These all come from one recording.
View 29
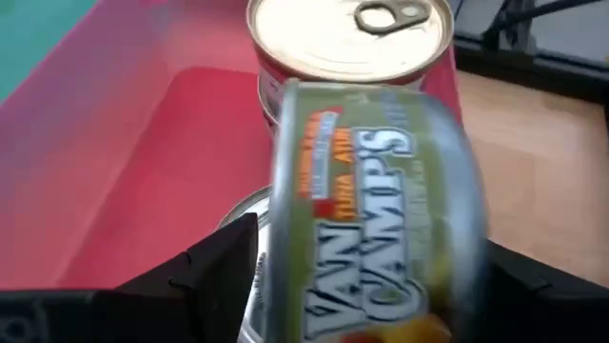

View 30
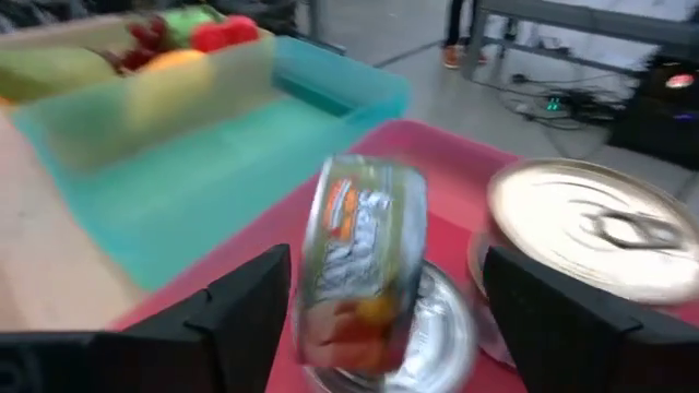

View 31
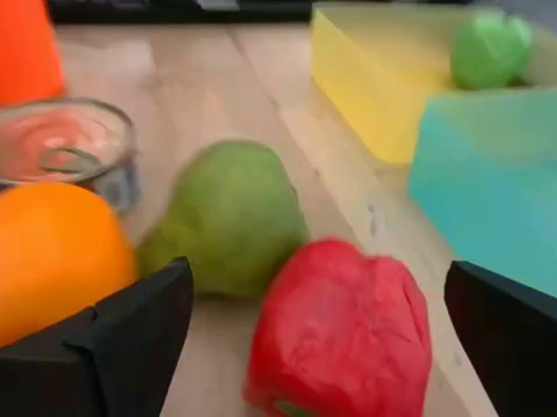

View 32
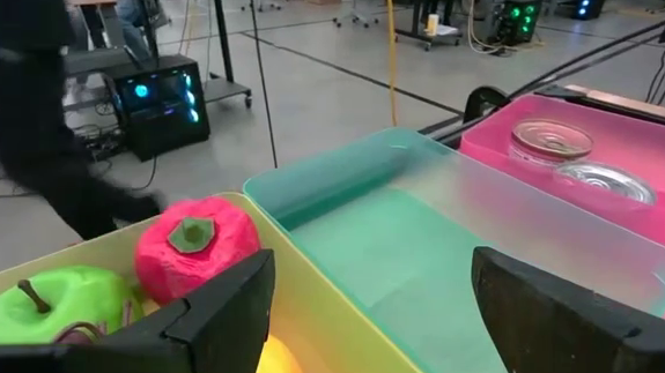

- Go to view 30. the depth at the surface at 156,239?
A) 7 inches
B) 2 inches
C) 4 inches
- A
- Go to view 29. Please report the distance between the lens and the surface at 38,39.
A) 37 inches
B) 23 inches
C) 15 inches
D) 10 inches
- D
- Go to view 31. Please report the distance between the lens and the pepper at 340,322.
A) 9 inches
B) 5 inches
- B
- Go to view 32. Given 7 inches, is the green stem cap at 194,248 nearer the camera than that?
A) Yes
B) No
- B
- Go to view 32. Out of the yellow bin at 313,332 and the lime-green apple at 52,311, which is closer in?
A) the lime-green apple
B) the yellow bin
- A
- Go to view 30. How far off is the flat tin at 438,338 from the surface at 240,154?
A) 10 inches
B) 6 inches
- A
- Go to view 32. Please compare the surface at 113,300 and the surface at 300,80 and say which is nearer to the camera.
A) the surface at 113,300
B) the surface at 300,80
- A
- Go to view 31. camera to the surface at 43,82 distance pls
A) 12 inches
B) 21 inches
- A
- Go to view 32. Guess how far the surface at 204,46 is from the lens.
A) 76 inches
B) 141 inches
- B
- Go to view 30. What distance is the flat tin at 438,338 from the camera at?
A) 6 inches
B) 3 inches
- A
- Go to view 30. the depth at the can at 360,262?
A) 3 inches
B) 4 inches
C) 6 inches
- B
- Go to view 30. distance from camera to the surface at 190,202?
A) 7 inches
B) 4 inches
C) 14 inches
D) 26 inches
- A
